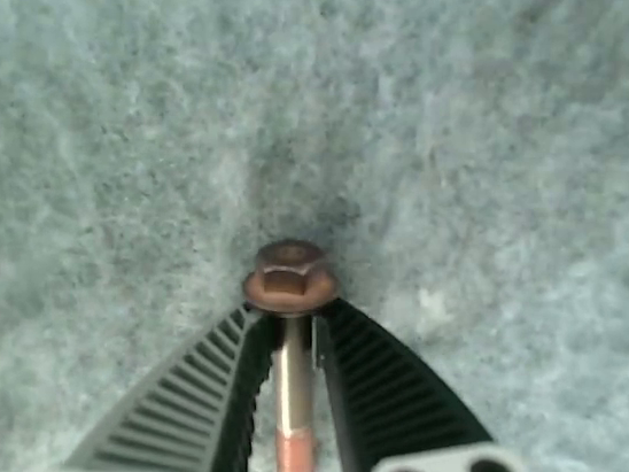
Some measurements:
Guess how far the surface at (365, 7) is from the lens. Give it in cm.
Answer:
Estimated at 9.8 cm.
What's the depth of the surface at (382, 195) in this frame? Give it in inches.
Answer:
The camera is 4.3 in from the surface at (382, 195).
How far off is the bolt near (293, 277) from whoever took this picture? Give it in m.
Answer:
It's 0.107 m away.
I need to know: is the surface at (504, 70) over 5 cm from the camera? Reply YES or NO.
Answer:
YES
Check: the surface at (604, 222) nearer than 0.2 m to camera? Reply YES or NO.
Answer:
YES
